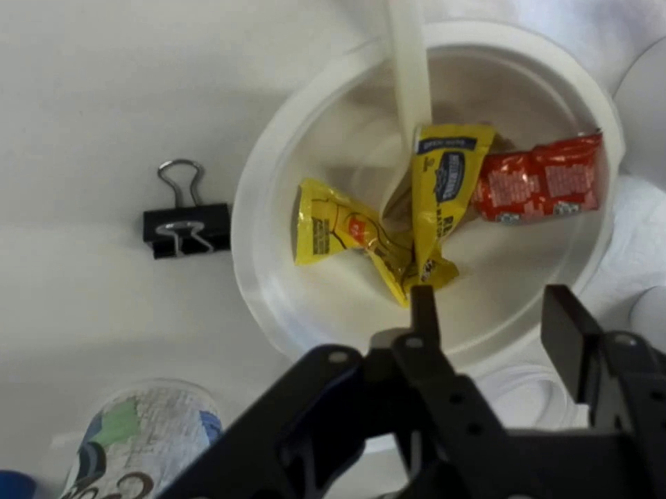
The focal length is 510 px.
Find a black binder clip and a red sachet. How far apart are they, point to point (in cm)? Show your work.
Black binder clip: at (186, 229), depth ~ 20.7 cm
Red sachet: at (540, 181), depth ~ 20.7 cm
Gap in the image plane ~ 14.5 cm
Depth gap = 20.7 - 20.7 = 0.0 cm
Total distance = sqrt(gap in the image plane**2 + depth gap**2) = sqrt(14.5**2 + 0.0**2) = 14.5 cm
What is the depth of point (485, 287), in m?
0.257
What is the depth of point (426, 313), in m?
0.144
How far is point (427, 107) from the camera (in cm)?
17.0
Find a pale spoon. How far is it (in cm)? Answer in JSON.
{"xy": [410, 77], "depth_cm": 15.9}
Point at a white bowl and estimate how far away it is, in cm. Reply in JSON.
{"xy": [252, 235], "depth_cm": 16.7}
